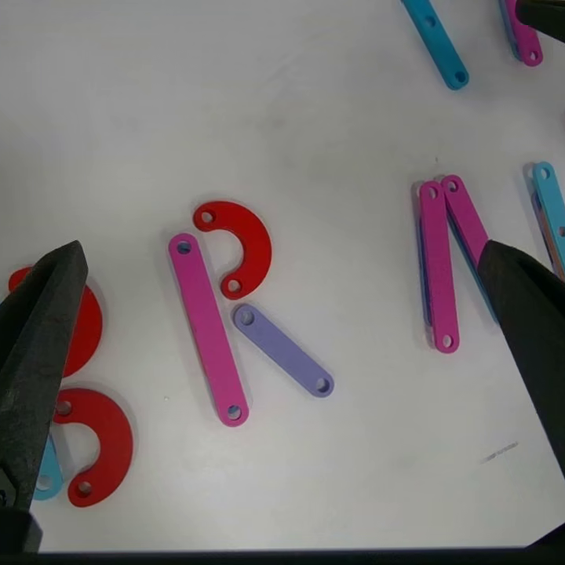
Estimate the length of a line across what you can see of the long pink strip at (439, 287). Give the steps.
Actual size: about 13.0 cm
Edge pixels: (429, 181), (446, 352)
Size in pixels = sqrt((446 - 429)^2 + (352 - 181)^2) = 172 px
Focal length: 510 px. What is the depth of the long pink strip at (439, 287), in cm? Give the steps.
Depth = focal length * actual size / size in pixels = 510 * 13.0 / 172 = 38.5 cm
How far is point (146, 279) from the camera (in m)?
0.336
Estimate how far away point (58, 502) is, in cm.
30.8
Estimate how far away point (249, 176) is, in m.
0.362
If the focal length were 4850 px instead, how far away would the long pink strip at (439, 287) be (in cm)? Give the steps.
Depth = focal length * actual size / size in pixels = 4850 * 13.0 / 172 = 366.6 cm
